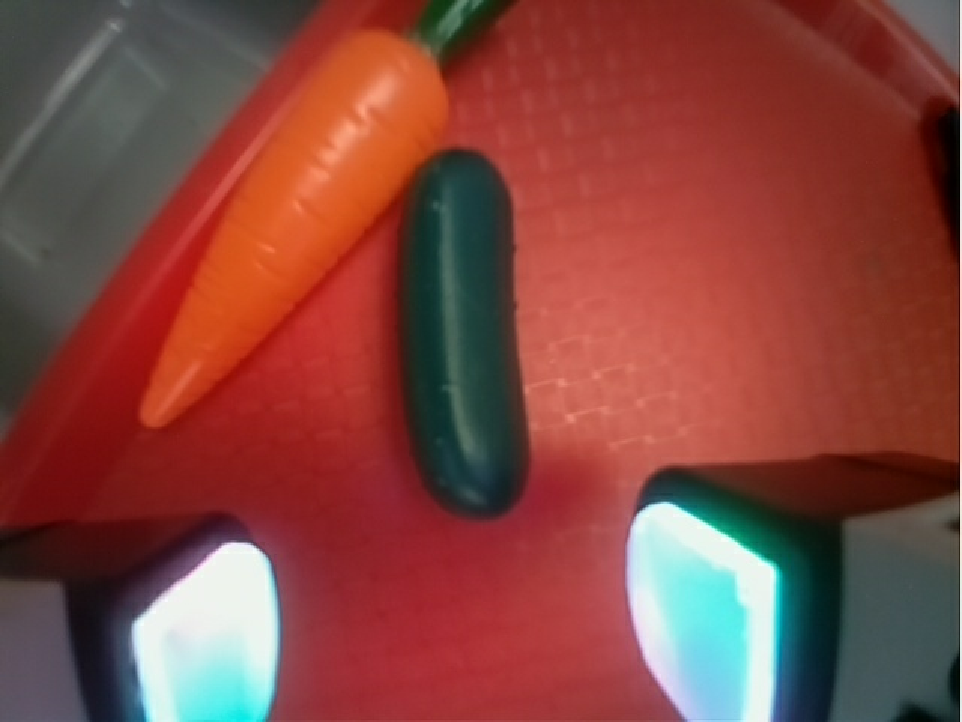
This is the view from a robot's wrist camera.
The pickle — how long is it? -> 7.1 centimetres.
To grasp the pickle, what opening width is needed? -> 2.2 centimetres.
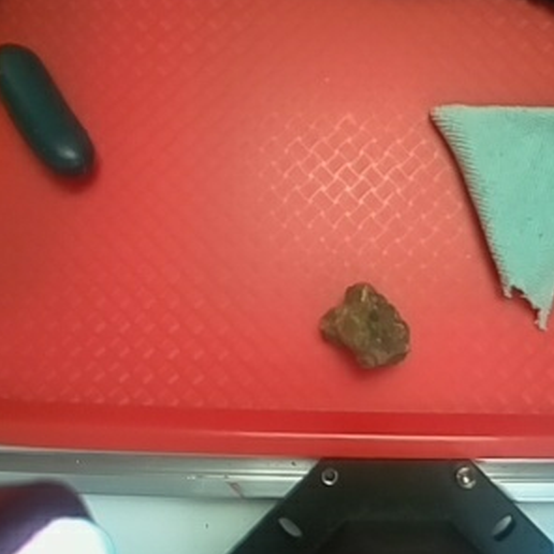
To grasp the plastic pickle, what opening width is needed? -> 2.4 centimetres.
